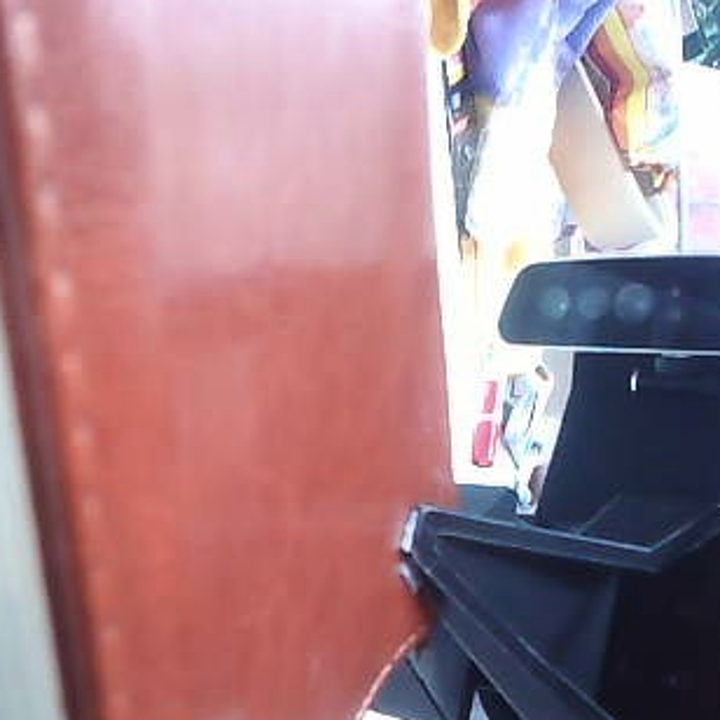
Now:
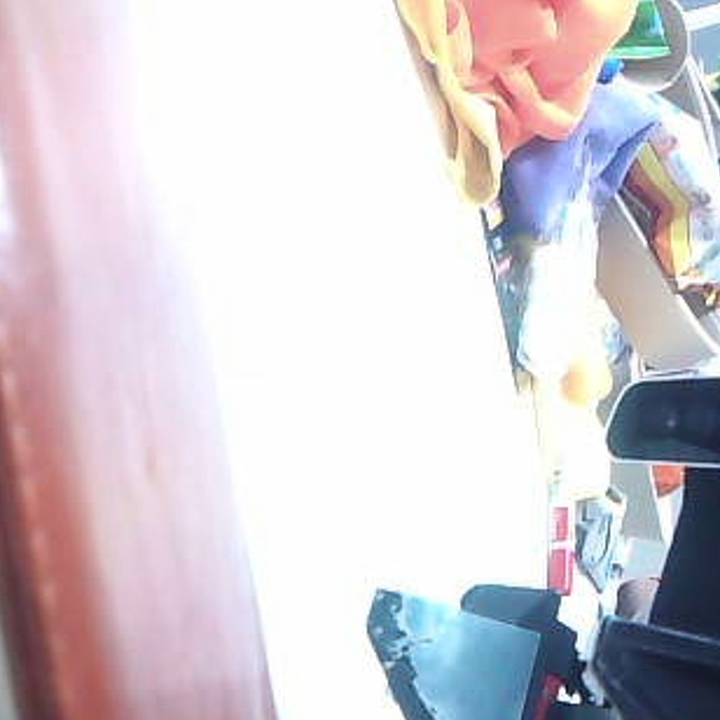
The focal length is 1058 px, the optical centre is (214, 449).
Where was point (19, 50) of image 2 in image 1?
out of view
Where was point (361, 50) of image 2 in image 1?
out of view
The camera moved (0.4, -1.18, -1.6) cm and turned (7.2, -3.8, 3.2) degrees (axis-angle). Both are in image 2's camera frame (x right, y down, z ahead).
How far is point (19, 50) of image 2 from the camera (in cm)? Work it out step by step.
In image 1: out of view, so can't triangulate
Depth ≈ 10.7 cm
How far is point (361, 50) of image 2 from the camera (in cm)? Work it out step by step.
In image 1: out of view, so can't triangulate
Depth ≈ 51.1 cm
